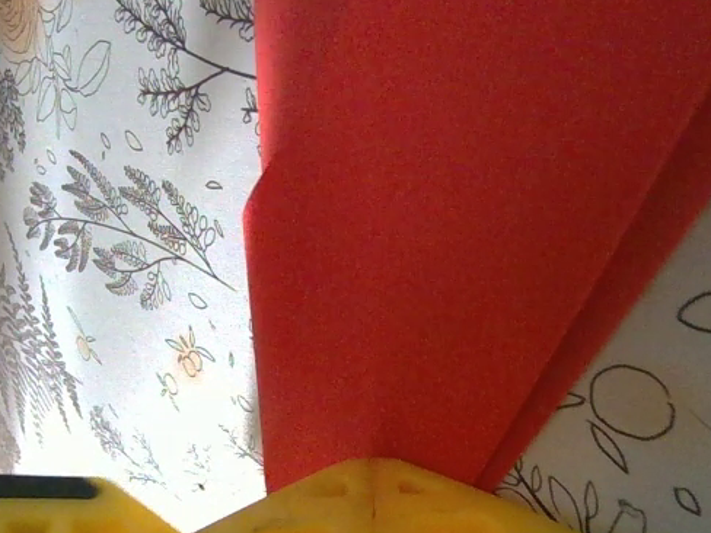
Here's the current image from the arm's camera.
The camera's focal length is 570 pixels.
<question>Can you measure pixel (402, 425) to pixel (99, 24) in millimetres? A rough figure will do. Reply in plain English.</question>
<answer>Pixel (402, 425) and pixel (99, 24) sit about 103 mm from each other.</answer>
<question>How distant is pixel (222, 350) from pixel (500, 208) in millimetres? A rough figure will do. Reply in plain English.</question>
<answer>Measured in 3D, the distance from pixel (500, 208) to pixel (222, 350) is 73 mm.</answer>
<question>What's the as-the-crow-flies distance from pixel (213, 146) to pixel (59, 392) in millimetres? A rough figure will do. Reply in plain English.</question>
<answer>The real-world distance between pixel (213, 146) and pixel (59, 392) is approximately 143 mm.</answer>
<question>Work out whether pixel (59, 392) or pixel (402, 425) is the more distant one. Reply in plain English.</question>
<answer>Given pixel (59, 392) and pixel (402, 425), the farther one from the lens is pixel (59, 392).</answer>
